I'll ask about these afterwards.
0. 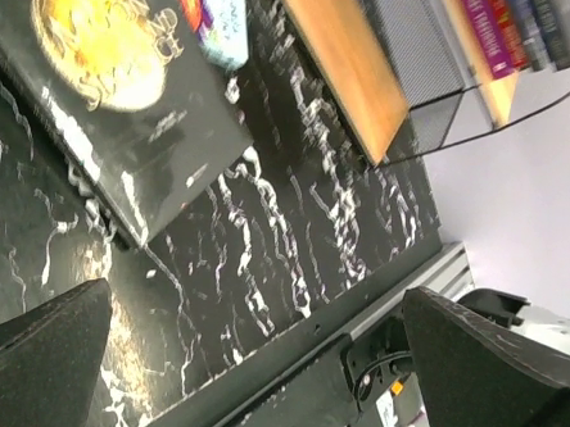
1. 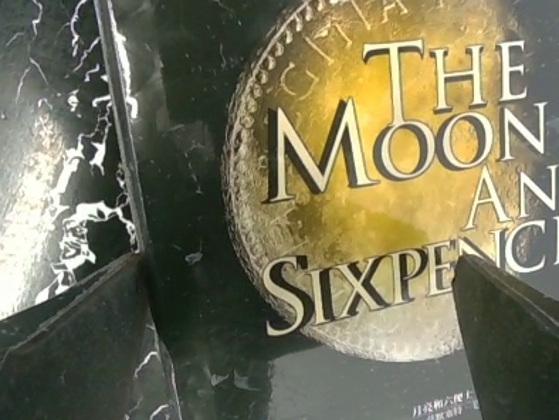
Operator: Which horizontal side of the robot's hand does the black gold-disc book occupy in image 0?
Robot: Left
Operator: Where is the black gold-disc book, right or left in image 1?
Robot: Right
